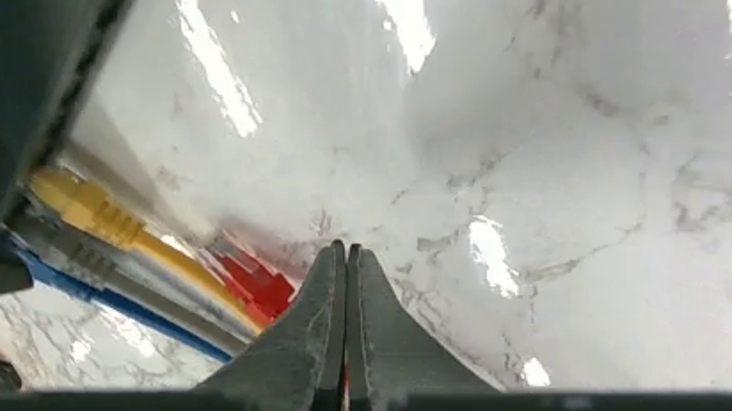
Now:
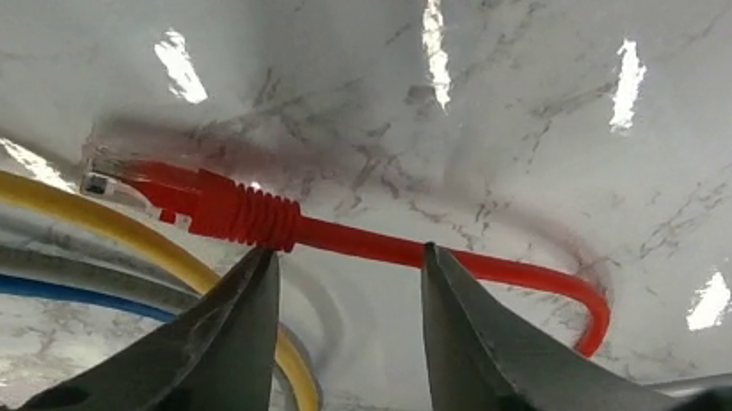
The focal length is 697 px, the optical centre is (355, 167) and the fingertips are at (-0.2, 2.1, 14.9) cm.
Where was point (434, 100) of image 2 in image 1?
[438, 251]
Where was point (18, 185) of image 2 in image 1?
[177, 257]
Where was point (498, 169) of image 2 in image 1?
[508, 323]
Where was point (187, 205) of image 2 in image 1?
[247, 282]
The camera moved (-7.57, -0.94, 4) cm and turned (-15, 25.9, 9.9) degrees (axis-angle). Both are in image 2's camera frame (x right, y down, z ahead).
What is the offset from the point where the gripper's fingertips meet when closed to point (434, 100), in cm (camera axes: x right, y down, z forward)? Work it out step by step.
Same point in image 1: (438, 251)
Lens distortion: small
With the camera's turn undone = (438, 251) rotated by (15, -25.9, -9.9) degrees = (110, 77)
Shift in x = 110 - 434 = -324 px
Pixels from centre = 110 - 355 = -245 px
Depth = (focal length * move right - pixels from centre * move ahead) / shift = (697 * (-7.57) - (-245) * 4) / (-324) = (-5276.29 - (-980)) / (-324) = -4296.29 / (-324) = 13.3 cm
Right of the camera = (x - centre x) * depth / focal length = (434 - 355) * 13.3 / 697 = 1.5 cm
Down from the camera = (y - centre y) * depth / focal length = (100 - 167) * 13.3 / 697 = -1.3 cm
Offset = (right, down, depth) - fingertips = (1.5, -1.3, 13.3) - (-0.2, 2.1, 14.9) = (1.7, -3.4, -1.6) cm
Between the fingers? no
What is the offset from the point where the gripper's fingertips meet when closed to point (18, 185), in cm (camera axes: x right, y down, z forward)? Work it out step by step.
Same point in image 1: (177, 257)
Lens distortion: small
With the camera's turn undone = (177, 257) rotated by (15, -25.9, -9.9) degrees = (-224, 140)
Shift in x = -224 - 18 = -242 px
Pixels from centre = -224 - 355 = -579 px
Depth = (focal length * move right - pixels from centre * move ahead) / shift = (697 * (-7.57) - (-579) * 4) / (-242) = (-5276.29 - (-2316)) / (-242) = -2960.29 / (-242) = 12.2 cm
Right of the camera = (x - centre x) * depth / focal length = (18 - 355) * 12.2 / 697 = -5.9 cm
Down from the camera = (y - centre y) * depth / focal length = (185 - 167) * 12.2 / 697 = 0.3 cm
Offset = (right, down, depth) - fingertips = (-5.9, 0.3, 12.2) - (-0.2, 2.1, 14.9) = (-5.7, -1.8, -2.7) cm
Between the fingers? no
